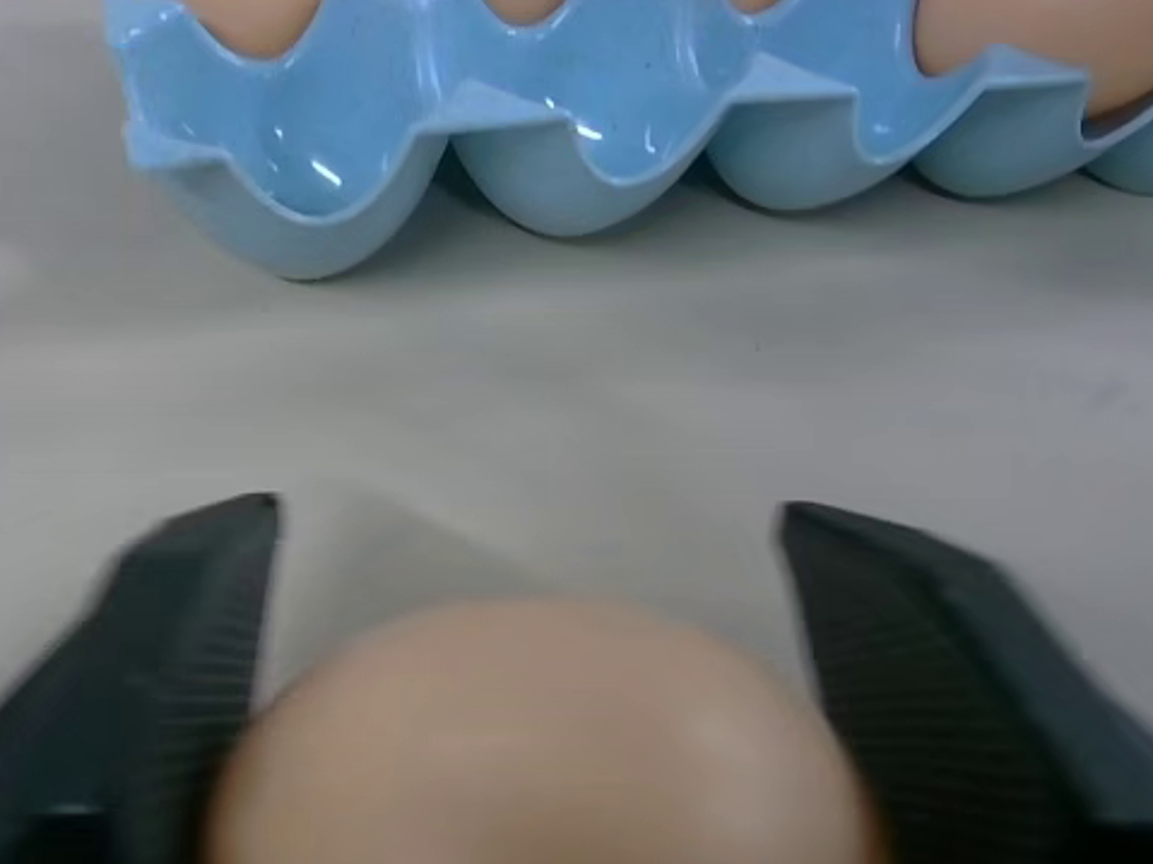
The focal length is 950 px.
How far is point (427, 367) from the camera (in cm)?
14.5
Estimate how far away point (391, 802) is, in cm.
6.5
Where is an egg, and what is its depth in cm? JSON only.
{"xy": [528, 821], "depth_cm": 6.4}
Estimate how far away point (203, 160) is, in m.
0.137
